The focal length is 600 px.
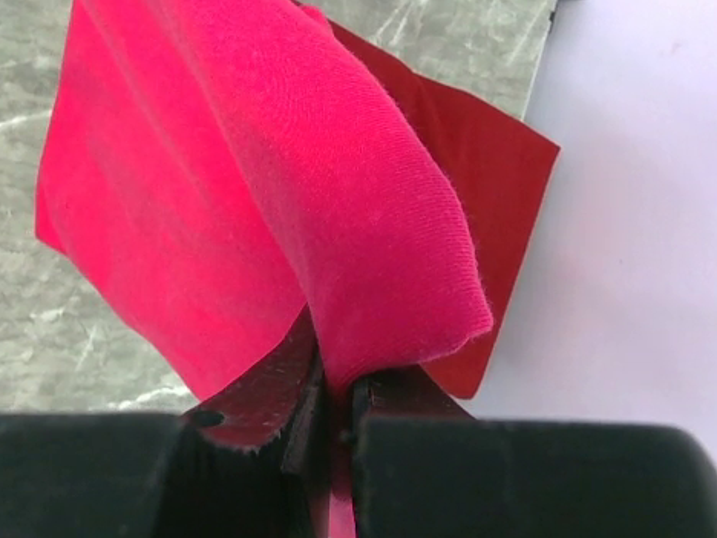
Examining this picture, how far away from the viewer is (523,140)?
0.462 m

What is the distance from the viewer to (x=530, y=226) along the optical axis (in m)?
0.473

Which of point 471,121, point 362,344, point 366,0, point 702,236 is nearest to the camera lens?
point 362,344

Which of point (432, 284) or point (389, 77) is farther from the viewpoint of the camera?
point (389, 77)

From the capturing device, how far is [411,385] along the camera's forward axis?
0.089 metres

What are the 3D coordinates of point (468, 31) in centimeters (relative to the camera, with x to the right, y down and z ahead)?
(8.5, -18.3, 45.2)

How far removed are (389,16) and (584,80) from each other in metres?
0.182

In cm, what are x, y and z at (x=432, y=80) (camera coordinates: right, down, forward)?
(5.4, -13.8, 43.1)

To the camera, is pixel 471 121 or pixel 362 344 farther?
pixel 471 121

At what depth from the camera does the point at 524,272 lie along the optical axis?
50.3cm

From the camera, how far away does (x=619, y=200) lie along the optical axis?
17.17 inches

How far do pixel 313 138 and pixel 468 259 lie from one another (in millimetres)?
39

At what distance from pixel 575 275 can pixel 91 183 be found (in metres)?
0.344

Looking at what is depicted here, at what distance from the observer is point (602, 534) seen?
3.1 centimetres

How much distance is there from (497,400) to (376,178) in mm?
418

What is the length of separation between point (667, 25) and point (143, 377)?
445 mm

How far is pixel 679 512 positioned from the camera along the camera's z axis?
0.101ft

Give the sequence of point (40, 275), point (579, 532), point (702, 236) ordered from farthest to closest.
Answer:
point (702, 236), point (40, 275), point (579, 532)

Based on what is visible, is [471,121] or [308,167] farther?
[471,121]

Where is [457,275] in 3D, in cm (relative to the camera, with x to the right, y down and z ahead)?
(1.8, 0.1, 11.2)

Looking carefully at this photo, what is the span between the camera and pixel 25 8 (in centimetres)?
32.1

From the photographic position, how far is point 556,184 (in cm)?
49.2

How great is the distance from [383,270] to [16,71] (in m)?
0.306
